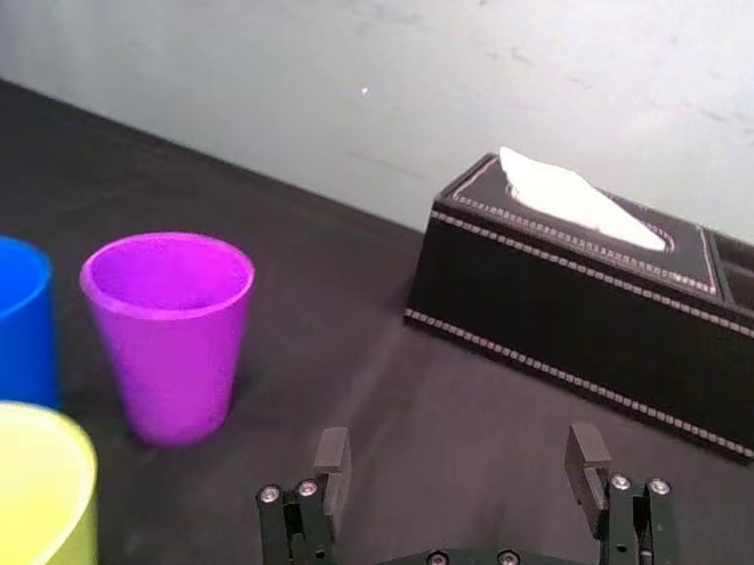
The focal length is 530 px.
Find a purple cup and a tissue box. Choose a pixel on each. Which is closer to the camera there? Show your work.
Purple cup: pixel (168, 293), depth ≈ 25.0 cm
Tissue box: pixel (708, 338), depth ≈ 28.8 cm
Depths: 25.0 < 28.8
Answer: purple cup
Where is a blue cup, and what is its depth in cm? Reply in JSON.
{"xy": [25, 348], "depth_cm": 18.7}
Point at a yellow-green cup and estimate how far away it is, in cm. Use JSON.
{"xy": [45, 511], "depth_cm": 16.0}
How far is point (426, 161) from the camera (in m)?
0.72
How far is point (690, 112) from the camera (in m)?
0.58
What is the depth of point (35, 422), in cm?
14.7
